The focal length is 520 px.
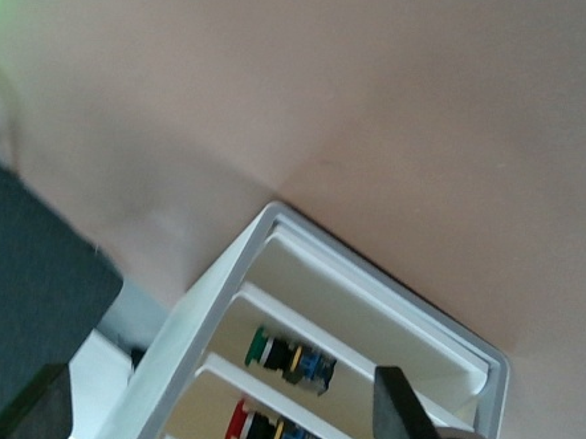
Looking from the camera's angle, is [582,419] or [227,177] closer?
[227,177]

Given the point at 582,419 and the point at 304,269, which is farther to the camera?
the point at 582,419

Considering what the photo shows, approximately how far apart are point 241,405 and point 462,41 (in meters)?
0.333

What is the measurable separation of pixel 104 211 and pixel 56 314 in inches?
86.28

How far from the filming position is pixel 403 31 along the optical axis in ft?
0.977

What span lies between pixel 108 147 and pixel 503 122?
393 mm

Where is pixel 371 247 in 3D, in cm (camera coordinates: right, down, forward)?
(7.1, 2.5, 47.6)

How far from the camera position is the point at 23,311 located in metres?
2.470

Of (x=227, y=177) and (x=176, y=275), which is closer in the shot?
(x=227, y=177)

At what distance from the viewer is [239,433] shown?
17.12 inches

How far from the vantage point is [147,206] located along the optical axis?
1.970 feet

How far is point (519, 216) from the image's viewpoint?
1.220ft

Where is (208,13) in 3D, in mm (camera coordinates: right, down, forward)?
(-58, -141, 344)

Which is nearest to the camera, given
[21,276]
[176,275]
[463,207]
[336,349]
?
[463,207]

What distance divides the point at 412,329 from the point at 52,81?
42.6 centimetres

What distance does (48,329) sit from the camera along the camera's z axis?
2530mm

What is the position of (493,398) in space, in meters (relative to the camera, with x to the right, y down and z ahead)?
(0.185, 0.166, 0.496)

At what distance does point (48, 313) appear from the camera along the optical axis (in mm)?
2544

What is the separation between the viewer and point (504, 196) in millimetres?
363

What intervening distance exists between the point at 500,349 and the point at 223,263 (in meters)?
0.281

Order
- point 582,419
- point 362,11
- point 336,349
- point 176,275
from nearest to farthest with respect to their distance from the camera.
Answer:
point 362,11, point 336,349, point 582,419, point 176,275

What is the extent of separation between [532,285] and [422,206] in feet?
0.363

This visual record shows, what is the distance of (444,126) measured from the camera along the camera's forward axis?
338 millimetres
